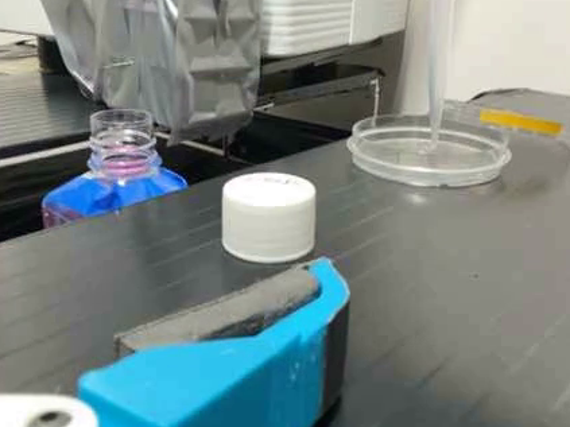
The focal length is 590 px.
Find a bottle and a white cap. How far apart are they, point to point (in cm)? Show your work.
Bottle: at (127, 175), depth ~ 31.4 cm
White cap: at (268, 206), depth ~ 22.9 cm
Difference across the image ~ 7.6 cm
Depth difference = 31.4 - 22.9 = 8.5 cm
Total distance = sqrt(difference across the image**2 + depth difference**2) = sqrt(7.6**2 + 8.5**2) = 11.4 cm
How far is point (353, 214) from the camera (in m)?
0.285
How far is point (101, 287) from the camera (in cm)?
21.7
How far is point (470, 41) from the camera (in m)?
0.703
